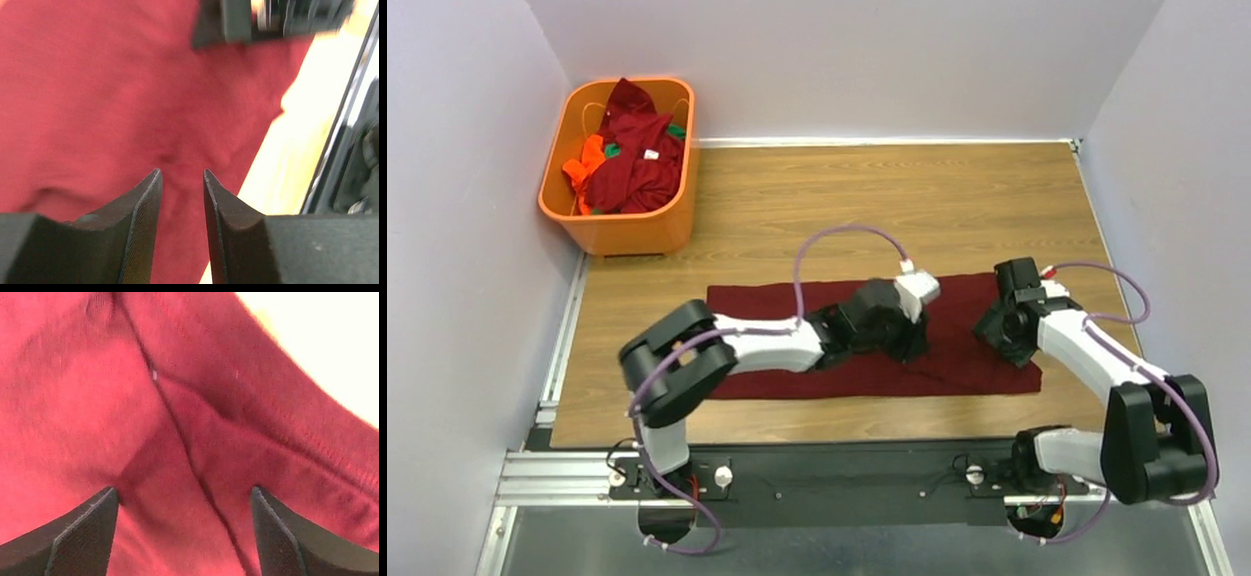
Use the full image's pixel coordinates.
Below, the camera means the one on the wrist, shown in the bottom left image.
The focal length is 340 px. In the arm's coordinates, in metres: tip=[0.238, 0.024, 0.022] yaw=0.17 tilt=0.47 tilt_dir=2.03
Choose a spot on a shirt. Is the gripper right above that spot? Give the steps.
Shirt: at (29, 370)
Going straight down, the gripper lands at: (184, 489)
Offset right in the picture ≈ -0.061 m
Offset up in the picture ≈ 0.052 m
Picture right, in the arm's axes = (cos(yaw), sin(yaw)) = (cos(0.17), sin(0.17)) = (0.986, 0.169)
Picture up, in the arm's axes = (-sin(yaw), cos(yaw)) = (-0.169, 0.986)
Move = offset right × picture right + offset up × picture up = -0.061 × (0.986, 0.169) + 0.052 × (-0.169, 0.986) = (-0.069, 0.041) m
Target = tip + move = (0.238, 0.024) + (-0.069, 0.041) = (0.169, 0.065) m
Distance to move = √((-0.069)² + 0.041²) = 0.080 m
Lined up (within 0.02 m)? 0.080 ≥ 0.02, so no
